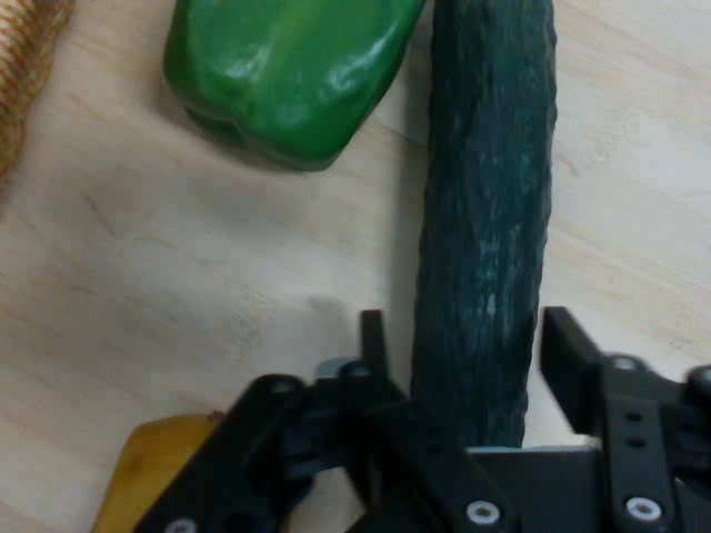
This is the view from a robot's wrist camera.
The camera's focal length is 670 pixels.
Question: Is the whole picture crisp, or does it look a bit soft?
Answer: It looks a bit soft, with the gripper parts at the bottom noticeably blurred.

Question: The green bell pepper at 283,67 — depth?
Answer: I'd say 181 millimetres.

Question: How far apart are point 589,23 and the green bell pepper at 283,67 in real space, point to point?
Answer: It's about 128 millimetres.

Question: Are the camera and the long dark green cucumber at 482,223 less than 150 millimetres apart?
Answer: No.

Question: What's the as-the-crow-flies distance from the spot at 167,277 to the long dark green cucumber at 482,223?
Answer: roughly 106 millimetres

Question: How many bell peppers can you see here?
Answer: There is one bell pepper.

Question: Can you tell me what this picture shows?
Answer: A black gripper is positioned around a long dark green cucumber on a pale wood-grain surface, with a green bell pepper, a yellow object and a woven tan item partly in view.

